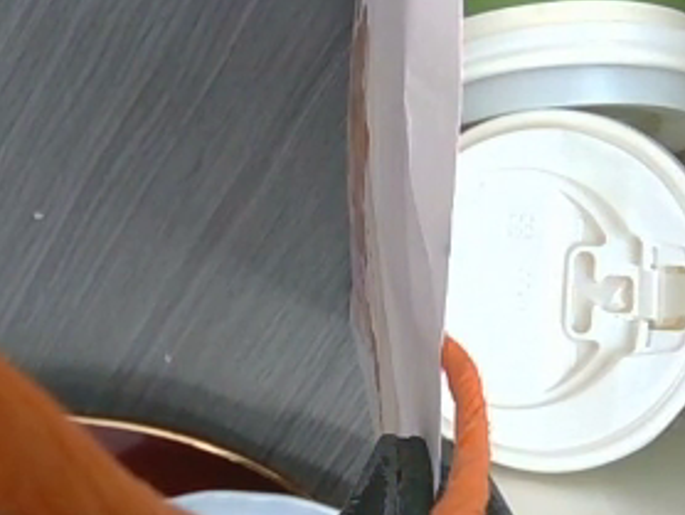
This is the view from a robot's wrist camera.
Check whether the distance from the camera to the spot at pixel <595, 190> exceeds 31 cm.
no
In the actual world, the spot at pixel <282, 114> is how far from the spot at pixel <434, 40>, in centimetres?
around 24.8 cm
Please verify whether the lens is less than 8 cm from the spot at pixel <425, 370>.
no
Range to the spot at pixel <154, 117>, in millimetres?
around 376 mm
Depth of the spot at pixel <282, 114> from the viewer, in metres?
around 0.376 m
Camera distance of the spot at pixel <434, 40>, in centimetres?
around 13.1 cm
